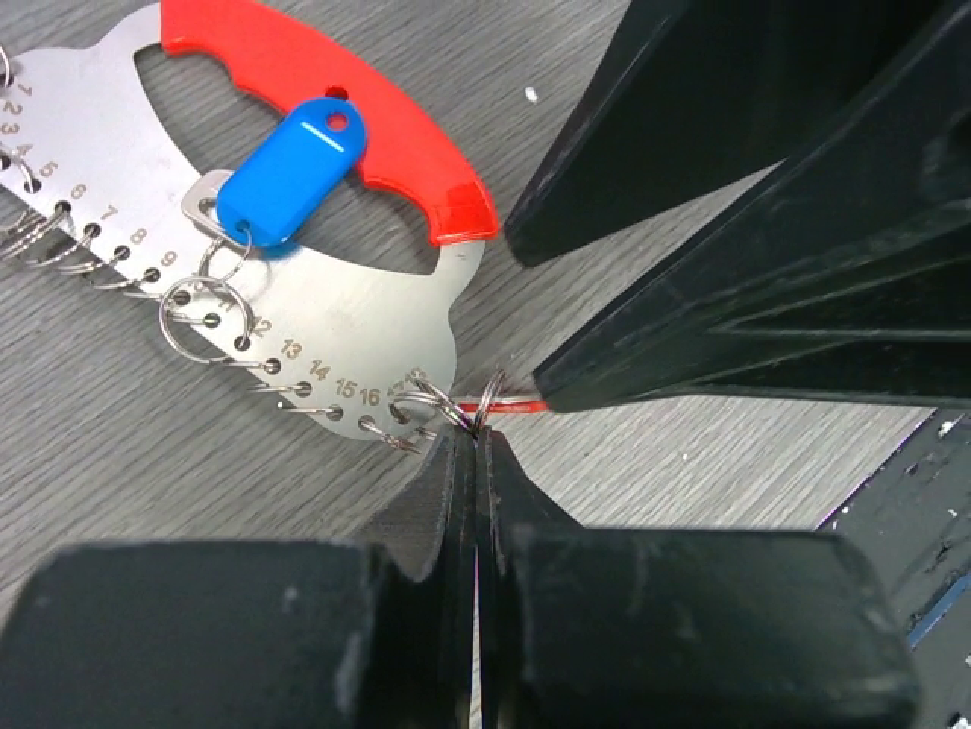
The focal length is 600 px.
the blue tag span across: 0.021 metres
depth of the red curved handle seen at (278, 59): 0.171 metres
